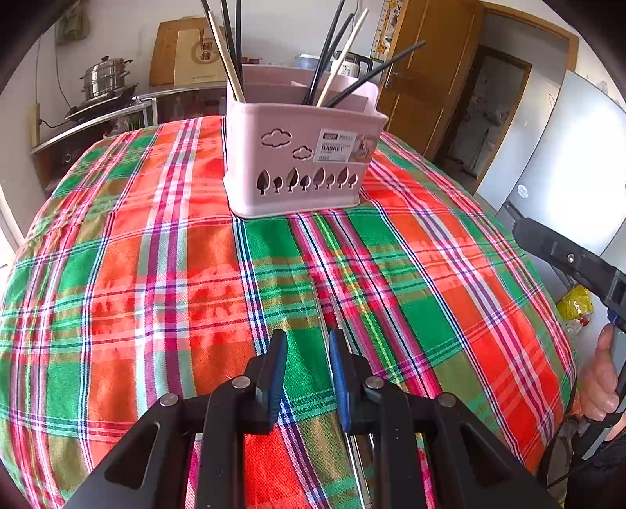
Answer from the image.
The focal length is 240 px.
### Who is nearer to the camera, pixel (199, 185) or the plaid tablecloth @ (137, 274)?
The plaid tablecloth @ (137, 274) is closer.

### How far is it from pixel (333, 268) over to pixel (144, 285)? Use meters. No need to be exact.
Looks like 0.15 meters.

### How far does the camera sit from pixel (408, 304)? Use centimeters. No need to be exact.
Around 19 centimeters.

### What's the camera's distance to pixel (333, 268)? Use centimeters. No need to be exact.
I'd estimate 20 centimeters.

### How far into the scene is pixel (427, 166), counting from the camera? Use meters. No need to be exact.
Maybe 0.43 meters.

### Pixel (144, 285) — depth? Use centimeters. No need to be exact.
15 centimeters or so.

